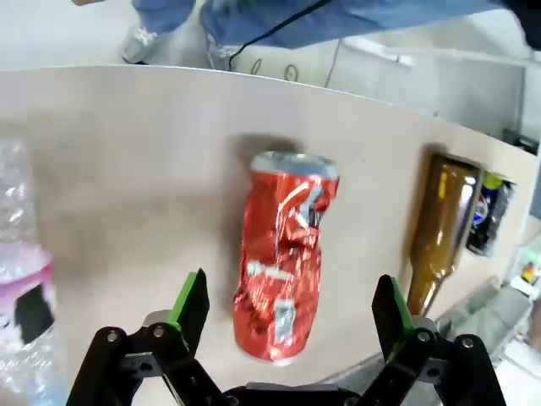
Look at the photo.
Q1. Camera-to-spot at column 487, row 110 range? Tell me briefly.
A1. Close to 1862 mm.

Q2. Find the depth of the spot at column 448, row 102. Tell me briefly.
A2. Approximately 1584 mm.

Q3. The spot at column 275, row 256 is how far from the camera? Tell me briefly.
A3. Roughly 160 mm.

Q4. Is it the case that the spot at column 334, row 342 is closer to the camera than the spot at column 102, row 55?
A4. yes

